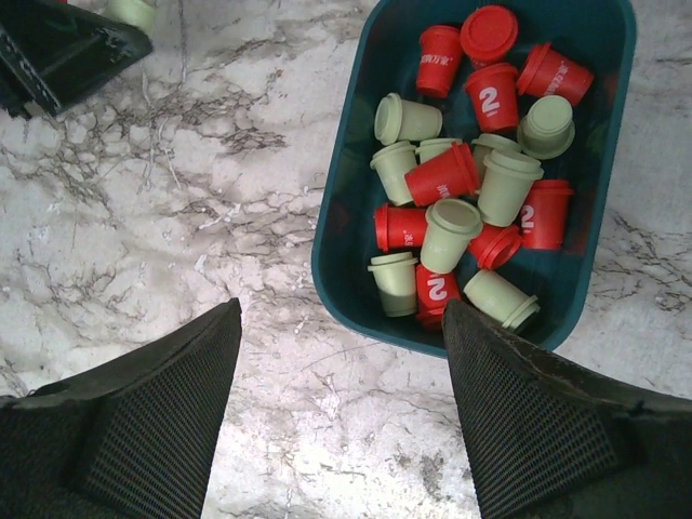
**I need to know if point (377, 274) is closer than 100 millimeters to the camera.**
no

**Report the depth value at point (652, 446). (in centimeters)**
5.0 centimeters

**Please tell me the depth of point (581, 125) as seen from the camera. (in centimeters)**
28.8 centimeters

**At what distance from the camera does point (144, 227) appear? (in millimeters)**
412 millimeters

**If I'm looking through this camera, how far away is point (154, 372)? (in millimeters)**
84 millimeters

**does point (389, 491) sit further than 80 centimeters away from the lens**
no

